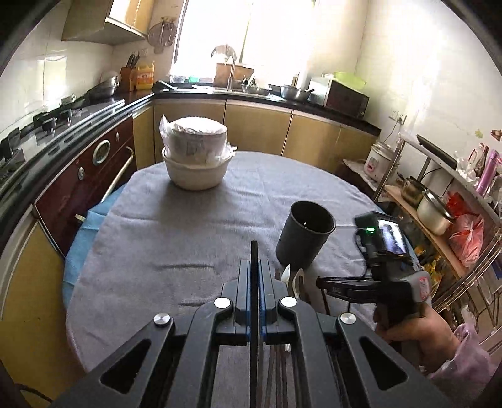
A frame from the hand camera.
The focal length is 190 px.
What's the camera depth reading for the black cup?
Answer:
28.1 centimetres
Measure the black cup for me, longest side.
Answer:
12.8 centimetres
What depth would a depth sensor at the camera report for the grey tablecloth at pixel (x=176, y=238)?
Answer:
33.9 centimetres
